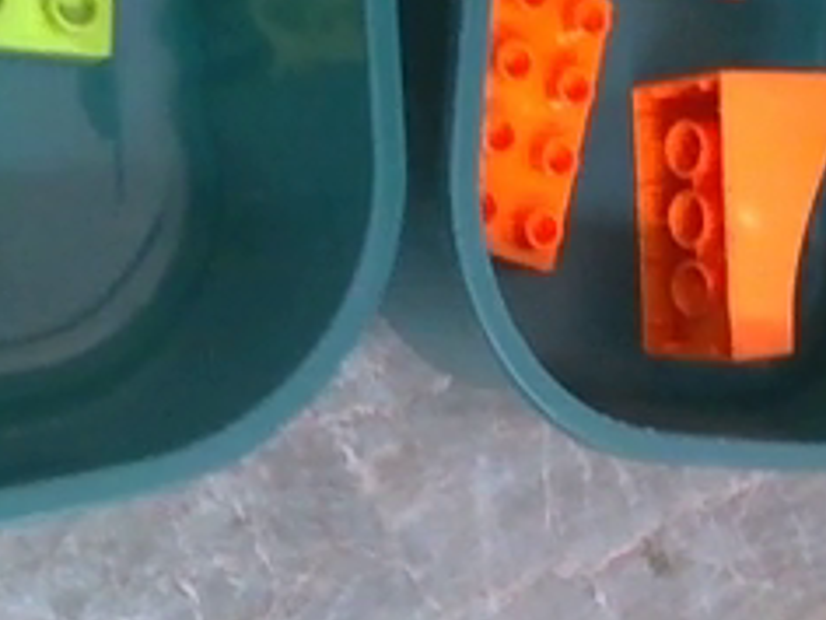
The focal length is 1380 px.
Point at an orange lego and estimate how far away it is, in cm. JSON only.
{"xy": [736, 148], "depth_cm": 30.2}
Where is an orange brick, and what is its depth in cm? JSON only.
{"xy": [547, 19], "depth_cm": 30.0}
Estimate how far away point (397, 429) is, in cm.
29.7
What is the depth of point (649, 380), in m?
0.327
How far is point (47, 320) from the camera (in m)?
0.250
